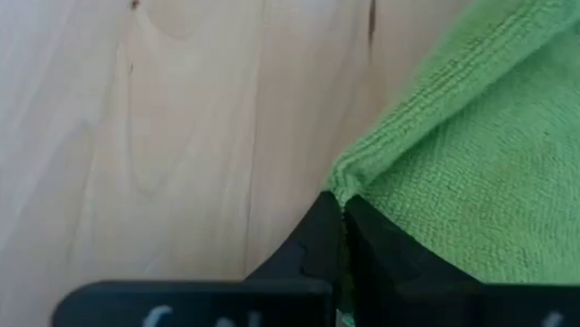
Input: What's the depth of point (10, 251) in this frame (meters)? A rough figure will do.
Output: Maybe 0.09 meters.
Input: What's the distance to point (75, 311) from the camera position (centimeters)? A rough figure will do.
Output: 3 centimeters from the camera.
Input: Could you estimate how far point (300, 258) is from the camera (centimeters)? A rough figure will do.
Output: 7 centimeters, roughly.
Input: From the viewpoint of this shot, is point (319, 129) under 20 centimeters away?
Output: Yep.
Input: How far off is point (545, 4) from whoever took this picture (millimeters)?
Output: Approximately 113 millimeters.
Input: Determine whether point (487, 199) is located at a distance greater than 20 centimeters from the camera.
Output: Nope.
